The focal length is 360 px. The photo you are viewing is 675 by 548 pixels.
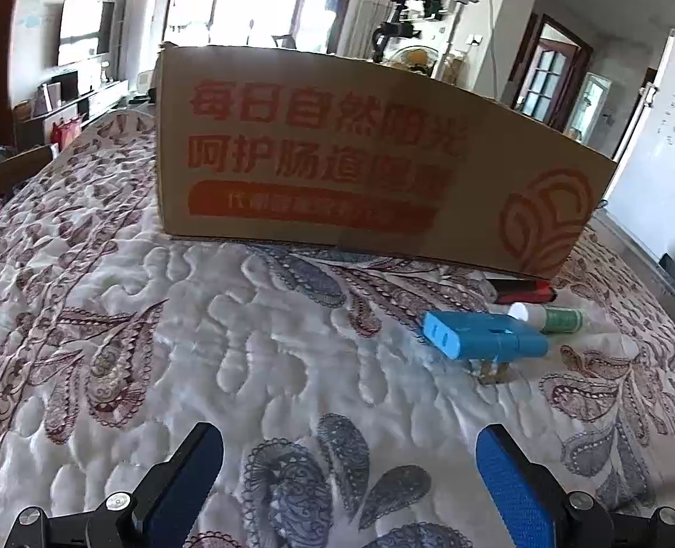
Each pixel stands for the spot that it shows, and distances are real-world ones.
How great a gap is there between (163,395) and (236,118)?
0.483 ft

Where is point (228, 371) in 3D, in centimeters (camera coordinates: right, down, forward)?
(-5.0, 4.3, 15.1)

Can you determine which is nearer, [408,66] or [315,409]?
[315,409]

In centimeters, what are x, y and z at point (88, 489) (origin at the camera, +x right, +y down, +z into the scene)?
(-9.7, 7.6, 9.1)

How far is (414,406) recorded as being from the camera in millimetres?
155

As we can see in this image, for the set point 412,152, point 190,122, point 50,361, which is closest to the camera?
point 50,361

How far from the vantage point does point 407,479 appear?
0.124 m

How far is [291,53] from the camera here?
0.160m

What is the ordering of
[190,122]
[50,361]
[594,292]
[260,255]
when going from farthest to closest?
[594,292] > [260,255] > [190,122] > [50,361]

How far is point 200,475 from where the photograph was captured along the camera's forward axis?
0.275 ft

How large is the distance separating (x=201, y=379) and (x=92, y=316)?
0.254 ft

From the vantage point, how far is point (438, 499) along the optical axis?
4.64 inches

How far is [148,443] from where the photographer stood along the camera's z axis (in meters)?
0.114

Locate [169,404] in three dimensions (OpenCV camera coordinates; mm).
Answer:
(-72, 52, 130)

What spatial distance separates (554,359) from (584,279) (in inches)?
7.03

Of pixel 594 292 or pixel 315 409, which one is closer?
pixel 315 409

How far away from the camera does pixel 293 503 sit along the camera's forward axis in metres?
0.108

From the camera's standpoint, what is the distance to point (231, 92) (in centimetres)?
17.0

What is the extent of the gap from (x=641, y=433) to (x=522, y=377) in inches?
4.65

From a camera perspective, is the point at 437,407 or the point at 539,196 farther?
the point at 539,196

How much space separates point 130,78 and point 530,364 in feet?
15.305

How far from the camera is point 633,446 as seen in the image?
0.504 feet

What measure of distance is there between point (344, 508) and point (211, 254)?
16.8cm
